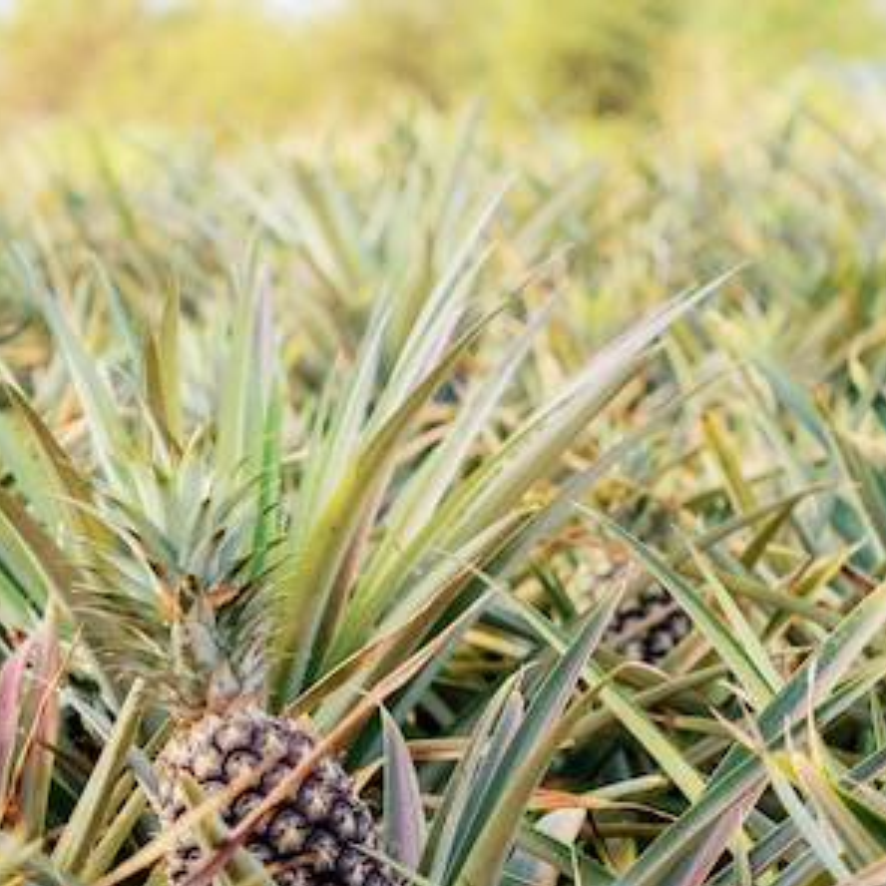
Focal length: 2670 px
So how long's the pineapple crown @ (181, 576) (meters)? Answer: 0.13 m.
